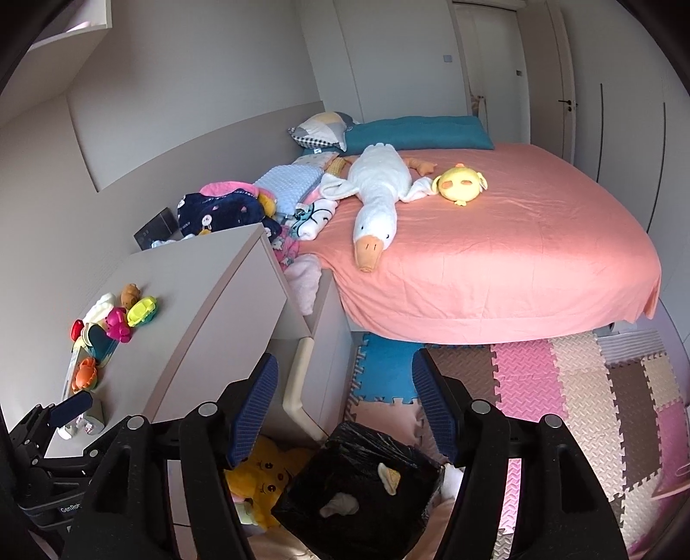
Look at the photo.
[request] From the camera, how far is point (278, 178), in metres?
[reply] It's about 1.052 m away.
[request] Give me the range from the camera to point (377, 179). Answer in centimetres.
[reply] Somewhere near 95.7 cm.
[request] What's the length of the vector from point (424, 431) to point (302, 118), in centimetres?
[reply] It comes to 225.4 cm.
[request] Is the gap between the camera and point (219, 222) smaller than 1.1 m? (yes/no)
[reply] yes
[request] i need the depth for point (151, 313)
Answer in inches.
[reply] Around 11.7 in.
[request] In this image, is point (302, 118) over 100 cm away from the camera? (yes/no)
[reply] yes
